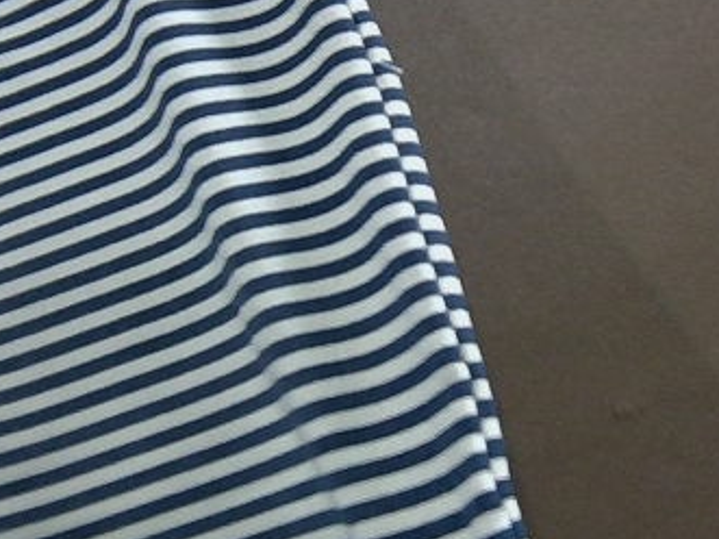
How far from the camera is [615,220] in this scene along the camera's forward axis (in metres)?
0.198

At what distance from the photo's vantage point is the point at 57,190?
8.58 inches

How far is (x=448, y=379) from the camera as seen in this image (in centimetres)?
17.1

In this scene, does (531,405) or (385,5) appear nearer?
(531,405)

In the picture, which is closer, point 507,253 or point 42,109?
point 507,253

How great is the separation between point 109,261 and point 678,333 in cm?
11.5

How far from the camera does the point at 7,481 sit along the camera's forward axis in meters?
0.203

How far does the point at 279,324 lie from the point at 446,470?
0.144ft

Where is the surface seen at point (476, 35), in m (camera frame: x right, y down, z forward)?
(0.025, -0.050, 0.211)

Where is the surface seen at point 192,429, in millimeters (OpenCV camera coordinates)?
(-31, 30, 196)

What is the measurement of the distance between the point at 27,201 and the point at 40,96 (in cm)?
2.3

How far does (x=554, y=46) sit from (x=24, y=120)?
115 millimetres

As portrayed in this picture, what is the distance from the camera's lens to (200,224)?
0.663 ft

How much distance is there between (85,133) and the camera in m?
0.218

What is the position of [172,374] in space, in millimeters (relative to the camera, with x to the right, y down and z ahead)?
(-36, 20, 200)

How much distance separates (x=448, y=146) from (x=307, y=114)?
0.031 metres

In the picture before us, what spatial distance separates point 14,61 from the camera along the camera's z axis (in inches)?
8.94

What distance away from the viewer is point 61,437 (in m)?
0.203

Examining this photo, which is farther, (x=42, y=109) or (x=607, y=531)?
(x=42, y=109)

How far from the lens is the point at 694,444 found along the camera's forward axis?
188 millimetres

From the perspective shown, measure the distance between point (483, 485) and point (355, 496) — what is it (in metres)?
0.026
